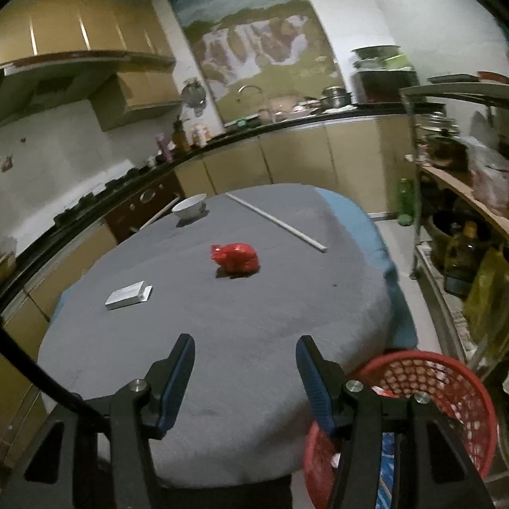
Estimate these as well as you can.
* **round grey-covered table (x, y):** x=239, y=372
* **flat white box pixel:** x=128, y=295
* **the crumpled red wrapper measured width (centimeters):** 8
* **long white rod position in the image:** x=276, y=221
